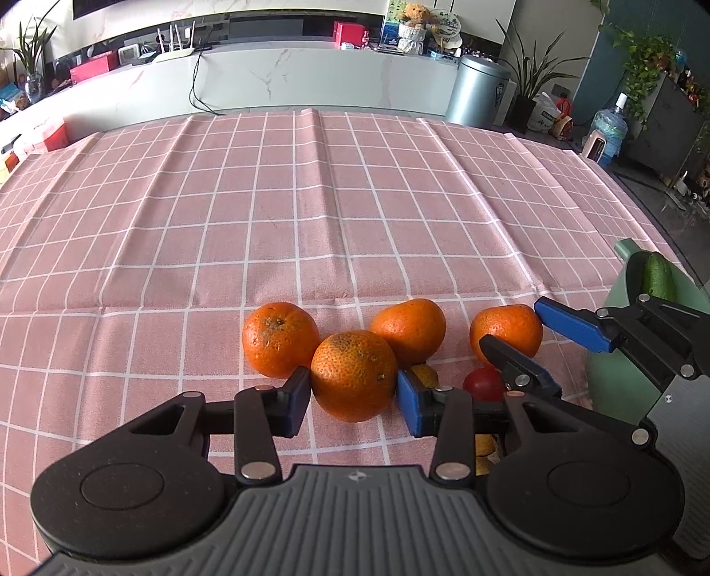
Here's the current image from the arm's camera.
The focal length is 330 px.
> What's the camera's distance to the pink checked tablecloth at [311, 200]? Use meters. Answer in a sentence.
The pink checked tablecloth at [311, 200] sits about 0.288 m away.
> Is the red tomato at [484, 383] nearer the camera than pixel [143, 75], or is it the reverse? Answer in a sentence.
The red tomato at [484, 383] is in front.
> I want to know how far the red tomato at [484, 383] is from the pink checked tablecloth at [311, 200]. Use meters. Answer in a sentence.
They're about 0.210 m apart.
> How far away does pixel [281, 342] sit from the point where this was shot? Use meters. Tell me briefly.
Depth: 0.164 m.
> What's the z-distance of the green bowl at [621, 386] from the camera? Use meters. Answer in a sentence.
It's 0.148 m away.
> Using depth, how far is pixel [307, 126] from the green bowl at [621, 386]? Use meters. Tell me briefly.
About 0.421 m apart.
